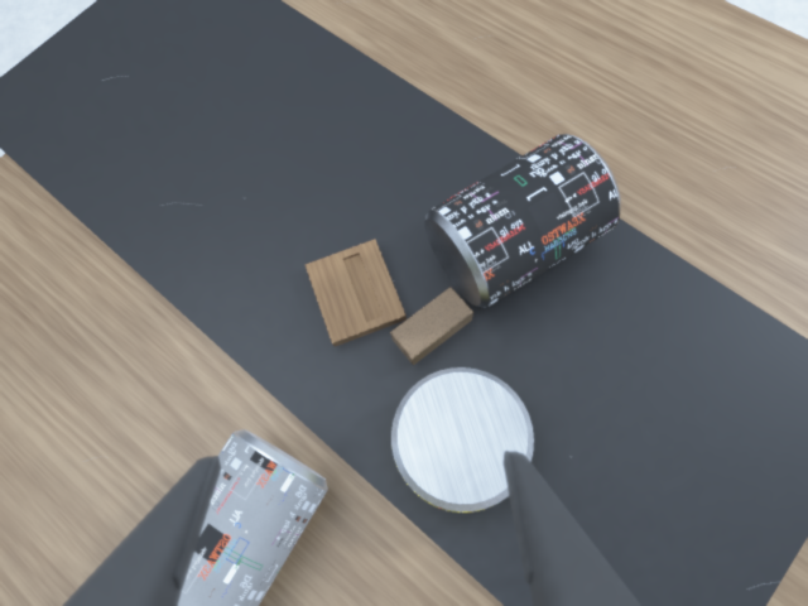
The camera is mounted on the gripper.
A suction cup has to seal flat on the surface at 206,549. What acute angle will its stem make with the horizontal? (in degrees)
89
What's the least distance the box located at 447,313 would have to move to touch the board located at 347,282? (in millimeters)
5
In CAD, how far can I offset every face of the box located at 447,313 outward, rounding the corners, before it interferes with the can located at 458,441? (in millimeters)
18
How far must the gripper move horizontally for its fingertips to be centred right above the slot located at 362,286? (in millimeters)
148
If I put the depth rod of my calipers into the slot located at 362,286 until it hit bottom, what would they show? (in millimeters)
4
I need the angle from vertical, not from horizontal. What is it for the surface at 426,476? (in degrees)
90
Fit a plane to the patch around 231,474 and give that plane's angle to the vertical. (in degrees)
70
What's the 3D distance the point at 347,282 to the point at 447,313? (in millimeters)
76
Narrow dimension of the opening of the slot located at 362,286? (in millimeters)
13
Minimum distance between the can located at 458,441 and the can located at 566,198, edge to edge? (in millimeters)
42
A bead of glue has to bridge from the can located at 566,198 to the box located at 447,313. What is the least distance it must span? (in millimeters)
3
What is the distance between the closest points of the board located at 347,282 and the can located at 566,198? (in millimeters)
35
